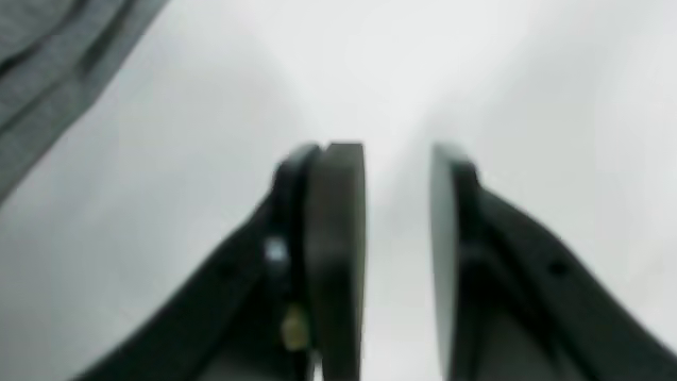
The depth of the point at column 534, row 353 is 3 inches.
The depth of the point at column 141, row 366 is 3 inches.
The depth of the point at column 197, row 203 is 9 inches.
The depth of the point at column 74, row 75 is 9 inches.
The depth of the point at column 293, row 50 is 10 inches.
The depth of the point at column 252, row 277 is 3 inches.
